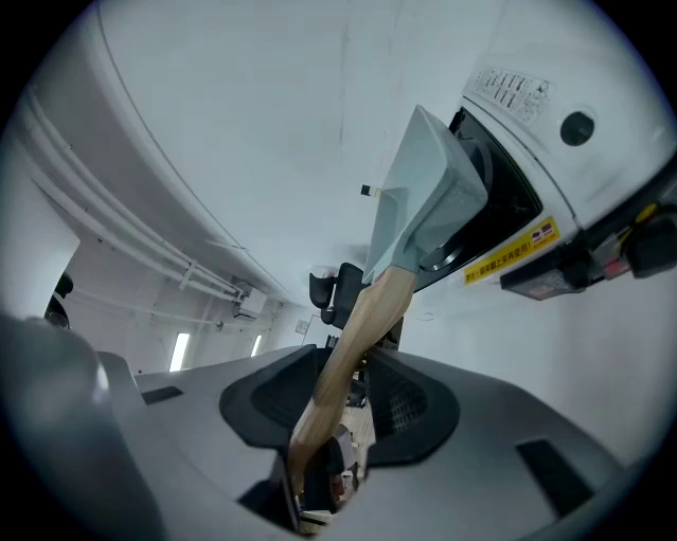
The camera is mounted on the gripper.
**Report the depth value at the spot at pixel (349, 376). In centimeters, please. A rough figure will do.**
Depth: 9 centimeters.

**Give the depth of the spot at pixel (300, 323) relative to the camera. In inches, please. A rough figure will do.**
Around 200 inches.

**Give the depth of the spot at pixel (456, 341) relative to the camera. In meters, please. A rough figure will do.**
Close to 0.20 meters.

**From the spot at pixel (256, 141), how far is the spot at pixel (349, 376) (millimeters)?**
Approximately 783 millimeters.

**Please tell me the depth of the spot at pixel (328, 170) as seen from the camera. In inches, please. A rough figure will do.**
Close to 23 inches.

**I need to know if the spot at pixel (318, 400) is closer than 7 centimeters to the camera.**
no

